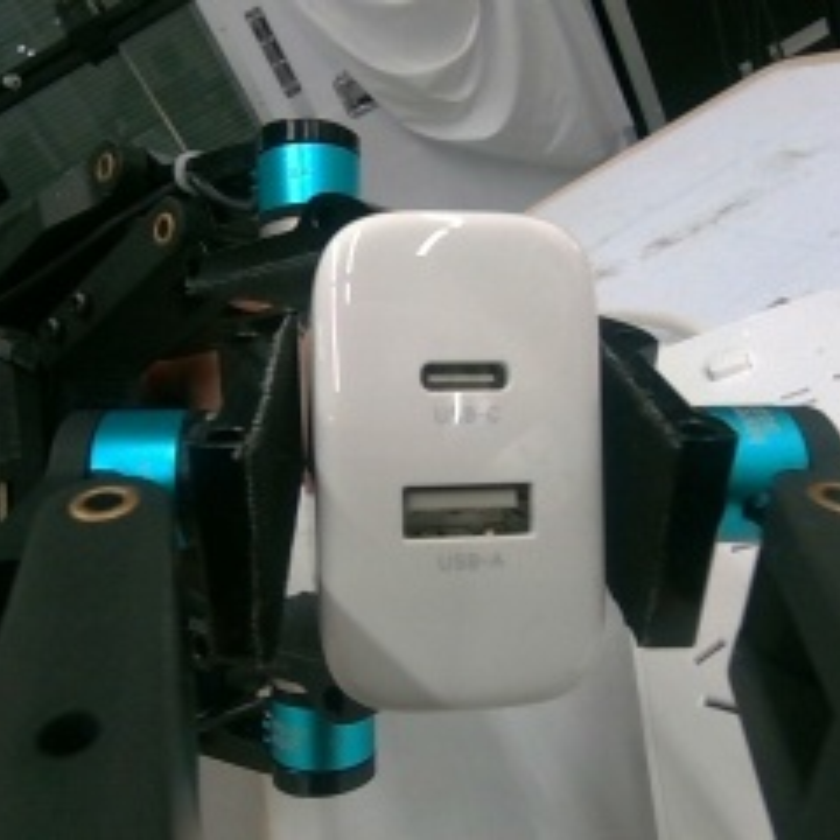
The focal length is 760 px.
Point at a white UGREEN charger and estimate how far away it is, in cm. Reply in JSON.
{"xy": [456, 418], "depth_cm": 8.6}
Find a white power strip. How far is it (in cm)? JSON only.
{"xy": [810, 355], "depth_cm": 22.7}
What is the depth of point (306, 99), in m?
1.629
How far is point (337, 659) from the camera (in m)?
0.086
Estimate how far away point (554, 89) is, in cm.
164.0
